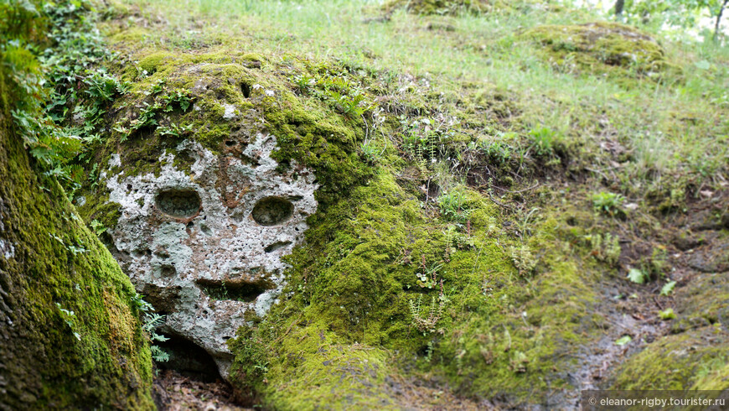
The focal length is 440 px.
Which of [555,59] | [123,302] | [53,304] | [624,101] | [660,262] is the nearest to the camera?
[53,304]

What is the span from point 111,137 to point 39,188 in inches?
70.3

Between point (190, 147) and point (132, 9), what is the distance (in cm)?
437

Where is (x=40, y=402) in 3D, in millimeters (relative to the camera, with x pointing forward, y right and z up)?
(2508, -1832, -1111)

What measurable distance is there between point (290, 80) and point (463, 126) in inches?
88.9

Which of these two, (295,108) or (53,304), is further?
(295,108)

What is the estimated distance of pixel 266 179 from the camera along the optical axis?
4.28 metres

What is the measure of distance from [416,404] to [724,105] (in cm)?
581

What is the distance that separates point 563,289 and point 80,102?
556 centimetres

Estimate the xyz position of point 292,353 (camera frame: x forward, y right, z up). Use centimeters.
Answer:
(385, -63, -129)

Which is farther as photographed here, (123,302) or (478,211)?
(478,211)

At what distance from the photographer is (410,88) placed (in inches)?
241

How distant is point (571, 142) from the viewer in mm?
5426

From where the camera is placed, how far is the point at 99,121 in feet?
15.7

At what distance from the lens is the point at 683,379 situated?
10.5 feet

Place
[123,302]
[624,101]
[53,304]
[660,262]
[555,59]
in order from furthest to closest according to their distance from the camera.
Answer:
[555,59] → [624,101] → [660,262] → [123,302] → [53,304]

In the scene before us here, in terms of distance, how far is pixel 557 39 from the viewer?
8.52 meters

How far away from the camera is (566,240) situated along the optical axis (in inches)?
178

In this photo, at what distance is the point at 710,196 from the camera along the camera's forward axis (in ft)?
15.0

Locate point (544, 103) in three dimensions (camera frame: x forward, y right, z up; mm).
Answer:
(6234, 2527, 1432)

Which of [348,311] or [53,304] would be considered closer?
[53,304]

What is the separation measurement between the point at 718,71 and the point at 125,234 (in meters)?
8.64

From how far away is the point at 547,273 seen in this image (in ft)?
13.9
